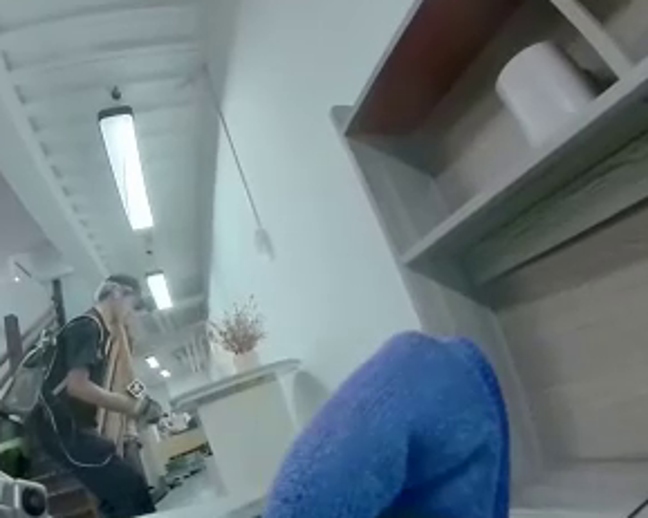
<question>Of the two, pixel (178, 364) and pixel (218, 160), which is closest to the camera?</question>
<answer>Looks like pixel (218, 160).</answer>
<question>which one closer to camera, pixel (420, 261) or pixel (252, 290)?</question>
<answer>That's pixel (420, 261).</answer>
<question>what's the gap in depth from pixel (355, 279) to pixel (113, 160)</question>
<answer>It's 95 cm farther away.</answer>
